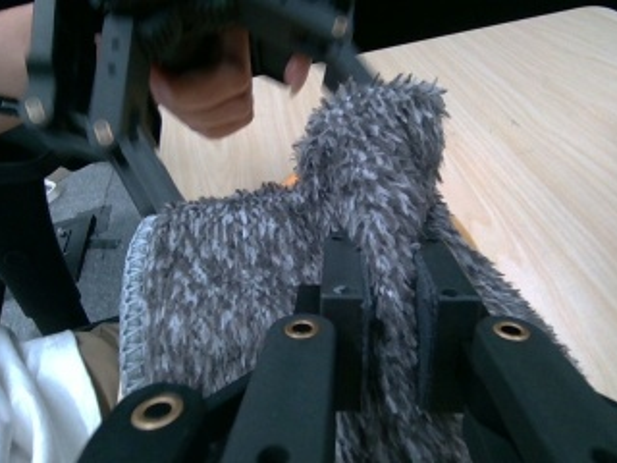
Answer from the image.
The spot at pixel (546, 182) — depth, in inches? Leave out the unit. 12.3
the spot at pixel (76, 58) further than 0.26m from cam no
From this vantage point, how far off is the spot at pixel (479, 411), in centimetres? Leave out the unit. 6.6
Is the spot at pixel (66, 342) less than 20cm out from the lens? no
